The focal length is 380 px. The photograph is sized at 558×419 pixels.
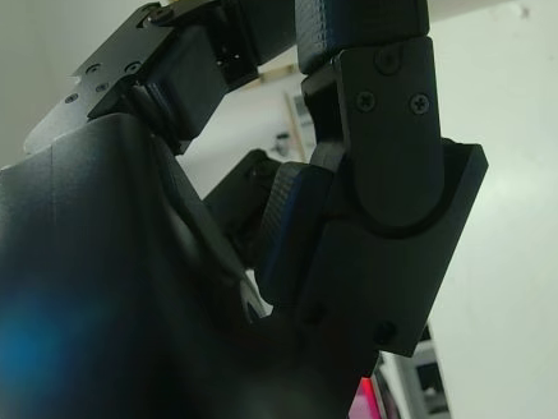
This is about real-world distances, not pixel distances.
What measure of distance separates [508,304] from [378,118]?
34.4 centimetres

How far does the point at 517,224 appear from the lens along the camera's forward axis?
11.09 inches

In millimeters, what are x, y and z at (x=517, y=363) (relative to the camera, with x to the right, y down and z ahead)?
(211, 136, 337)

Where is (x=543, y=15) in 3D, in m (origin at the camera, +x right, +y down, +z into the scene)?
(0.140, -0.103, 0.204)

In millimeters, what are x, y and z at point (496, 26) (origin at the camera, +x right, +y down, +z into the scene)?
(140, -118, 248)

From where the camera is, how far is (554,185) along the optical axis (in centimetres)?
23.1

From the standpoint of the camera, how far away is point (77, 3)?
235.0cm

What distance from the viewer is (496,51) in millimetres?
255

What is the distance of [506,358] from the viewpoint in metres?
0.359

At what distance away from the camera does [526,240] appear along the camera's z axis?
277 millimetres

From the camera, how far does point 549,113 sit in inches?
8.64

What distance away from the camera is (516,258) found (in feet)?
0.970

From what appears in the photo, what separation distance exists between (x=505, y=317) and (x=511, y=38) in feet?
0.769

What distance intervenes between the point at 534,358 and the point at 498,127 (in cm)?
18.7

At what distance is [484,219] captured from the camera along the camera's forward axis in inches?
13.08
